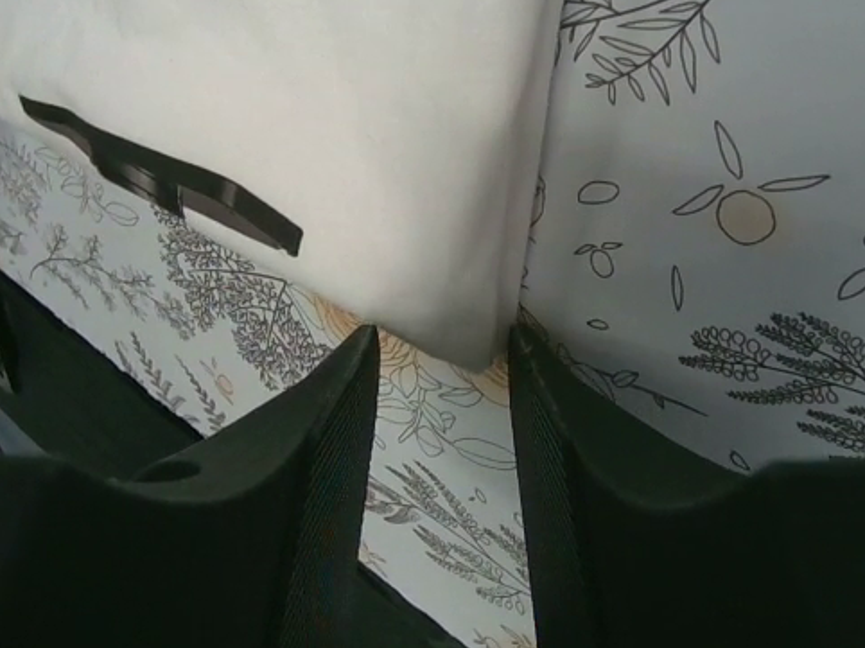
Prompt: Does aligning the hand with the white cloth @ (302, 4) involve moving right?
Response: No.

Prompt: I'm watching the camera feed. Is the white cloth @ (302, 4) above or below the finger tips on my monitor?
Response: Above.

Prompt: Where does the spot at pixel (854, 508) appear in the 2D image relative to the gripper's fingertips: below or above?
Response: Below.

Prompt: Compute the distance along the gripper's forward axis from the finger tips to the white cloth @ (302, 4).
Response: 1.5 in.

